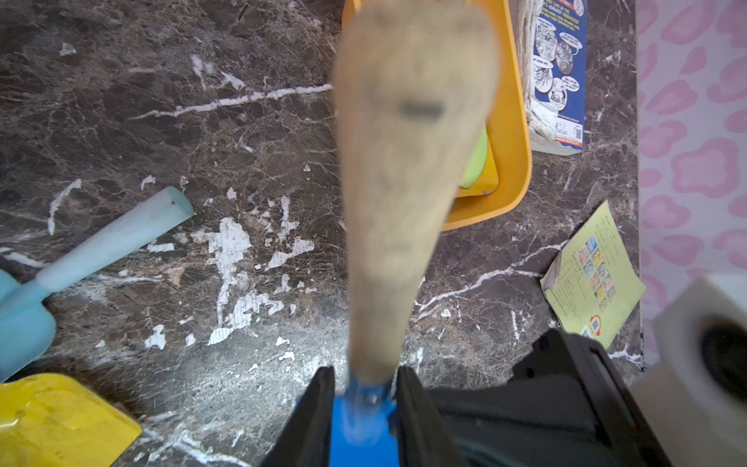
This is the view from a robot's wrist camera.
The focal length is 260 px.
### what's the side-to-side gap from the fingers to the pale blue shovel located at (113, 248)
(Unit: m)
left: 0.179

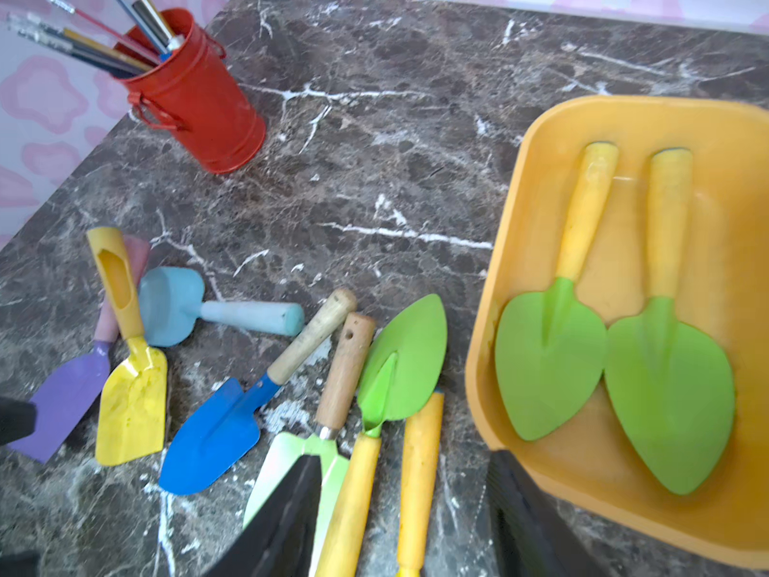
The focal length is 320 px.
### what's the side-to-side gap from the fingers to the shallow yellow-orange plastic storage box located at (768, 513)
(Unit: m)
right: 0.169

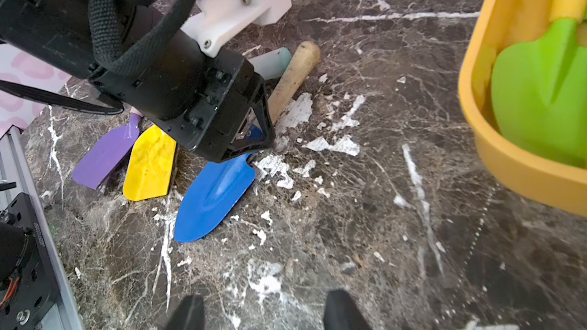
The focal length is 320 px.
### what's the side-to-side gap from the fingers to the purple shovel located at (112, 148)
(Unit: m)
left: 0.184

